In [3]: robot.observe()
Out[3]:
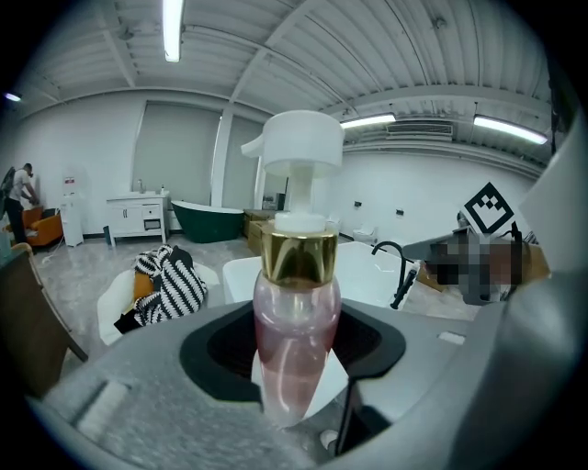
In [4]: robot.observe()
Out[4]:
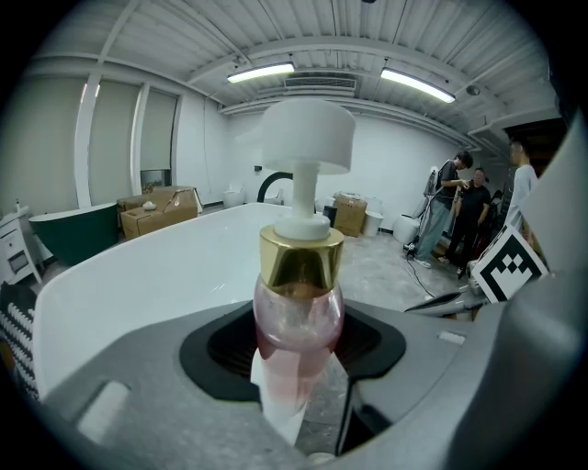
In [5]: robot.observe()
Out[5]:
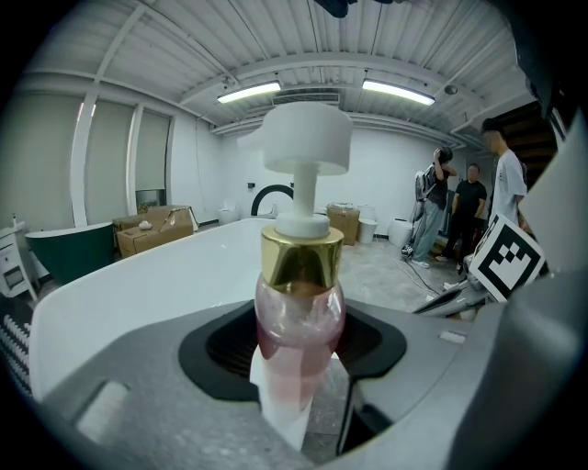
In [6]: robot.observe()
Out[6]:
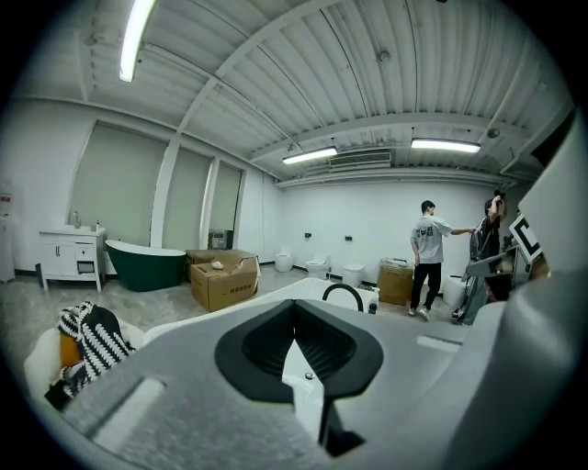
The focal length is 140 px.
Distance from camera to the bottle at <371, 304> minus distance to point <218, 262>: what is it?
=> -1.07m
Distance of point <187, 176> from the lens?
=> 2.37m
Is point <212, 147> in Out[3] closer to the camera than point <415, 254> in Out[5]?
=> no
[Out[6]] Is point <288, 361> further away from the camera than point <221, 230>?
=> no
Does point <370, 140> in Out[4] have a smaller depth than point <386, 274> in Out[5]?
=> no
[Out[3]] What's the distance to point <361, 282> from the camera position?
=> 1.44m
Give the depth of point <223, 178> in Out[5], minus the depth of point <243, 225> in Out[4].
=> 2.54m
